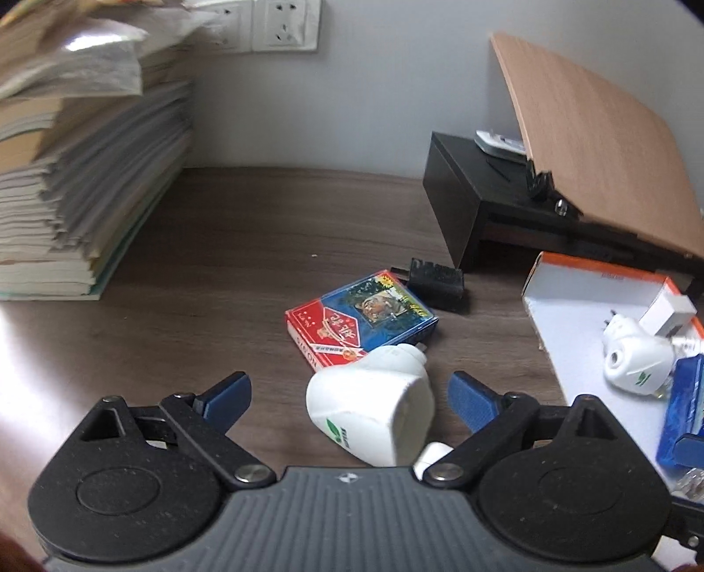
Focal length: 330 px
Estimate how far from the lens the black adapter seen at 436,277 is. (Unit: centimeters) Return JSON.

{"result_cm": 24.9}

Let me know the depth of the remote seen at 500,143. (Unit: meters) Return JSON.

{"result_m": 0.329}

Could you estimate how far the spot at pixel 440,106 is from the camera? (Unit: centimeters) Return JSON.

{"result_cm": 37.1}

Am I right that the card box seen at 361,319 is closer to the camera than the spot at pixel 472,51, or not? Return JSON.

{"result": true}

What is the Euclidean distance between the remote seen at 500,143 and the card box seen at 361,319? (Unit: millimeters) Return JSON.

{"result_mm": 286}

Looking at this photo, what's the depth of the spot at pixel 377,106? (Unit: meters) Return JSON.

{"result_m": 0.378}

